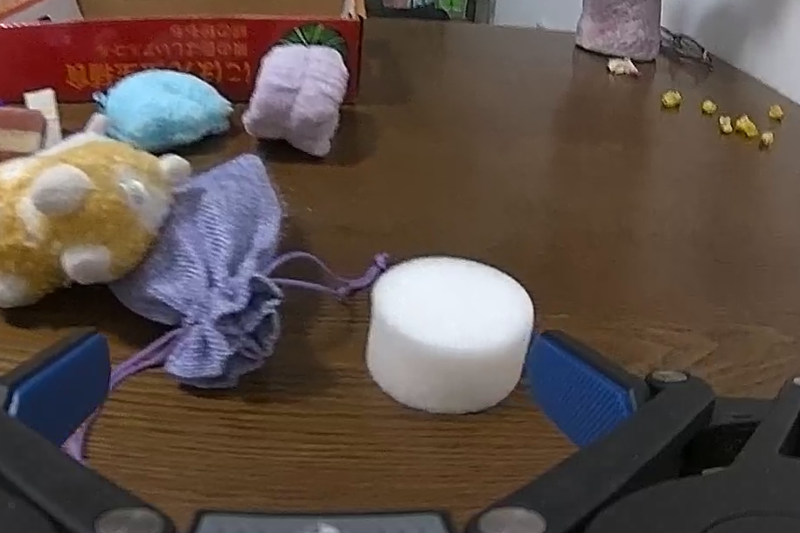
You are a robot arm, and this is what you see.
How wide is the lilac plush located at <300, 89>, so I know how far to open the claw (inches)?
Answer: roughly 2.1 inches
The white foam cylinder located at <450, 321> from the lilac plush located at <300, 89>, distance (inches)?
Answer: roughly 8.4 inches
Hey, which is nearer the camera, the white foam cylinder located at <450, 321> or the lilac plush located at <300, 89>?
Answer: the white foam cylinder
